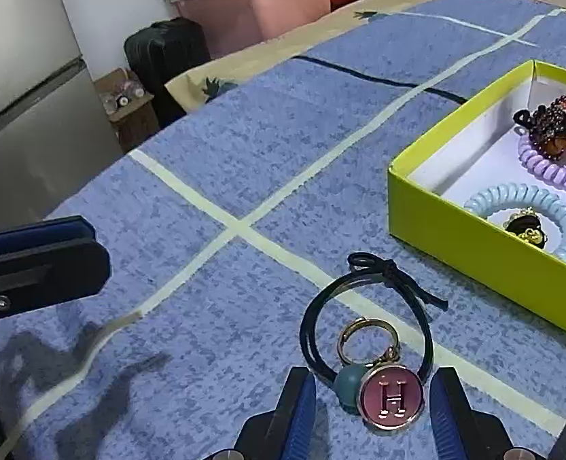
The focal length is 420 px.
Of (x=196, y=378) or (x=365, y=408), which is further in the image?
(x=196, y=378)

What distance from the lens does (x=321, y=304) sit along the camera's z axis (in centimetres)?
15.3

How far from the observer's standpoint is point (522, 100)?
0.690 ft

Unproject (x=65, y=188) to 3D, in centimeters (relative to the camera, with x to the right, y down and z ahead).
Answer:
(-59.4, -12.3, 102.1)

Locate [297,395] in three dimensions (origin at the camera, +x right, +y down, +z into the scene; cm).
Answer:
(0.3, 4.1, 10.0)

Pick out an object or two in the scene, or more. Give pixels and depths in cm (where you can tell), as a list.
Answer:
- bed (169, 228): 21.0 cm
- charm hair tie (373, 344)

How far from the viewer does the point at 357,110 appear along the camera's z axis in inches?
9.93

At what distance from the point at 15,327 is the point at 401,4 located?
1.392 m

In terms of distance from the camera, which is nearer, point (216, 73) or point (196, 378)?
point (196, 378)

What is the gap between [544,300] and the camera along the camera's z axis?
0.116m

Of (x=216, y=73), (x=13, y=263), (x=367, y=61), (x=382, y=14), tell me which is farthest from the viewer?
(x=382, y=14)

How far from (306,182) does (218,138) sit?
8.2cm

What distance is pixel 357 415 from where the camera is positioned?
0.119m

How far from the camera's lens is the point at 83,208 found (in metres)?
0.245

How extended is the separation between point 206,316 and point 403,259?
0.081 metres

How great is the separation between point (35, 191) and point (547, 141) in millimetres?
1113

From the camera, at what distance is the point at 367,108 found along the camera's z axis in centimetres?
25.1

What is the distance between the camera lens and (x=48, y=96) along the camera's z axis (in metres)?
0.900
